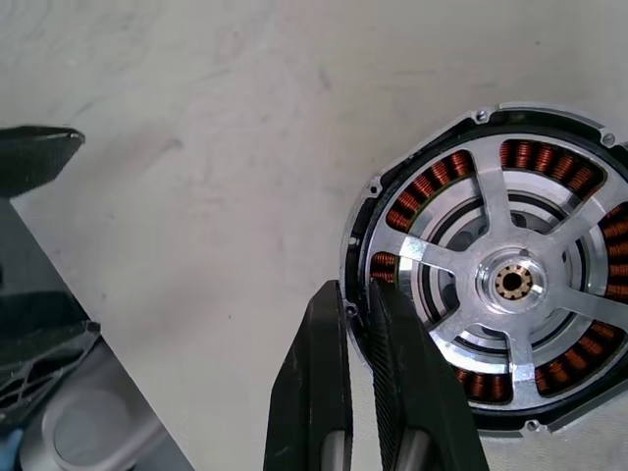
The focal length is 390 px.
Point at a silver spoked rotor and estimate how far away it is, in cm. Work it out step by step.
Position in the image: (509, 286)
Edge pixels: (427, 160), (614, 364)
Span in the image = sqrt((614 - 427)^2 + (364 - 160)^2) = 277 px
Real span: about 6.5 cm
Distance = focal length * real span / span in the image = 390 * 6.5 / 277 = 9.2 cm
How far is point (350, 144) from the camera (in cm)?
15.7
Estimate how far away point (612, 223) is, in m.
0.089
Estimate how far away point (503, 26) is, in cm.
14.5
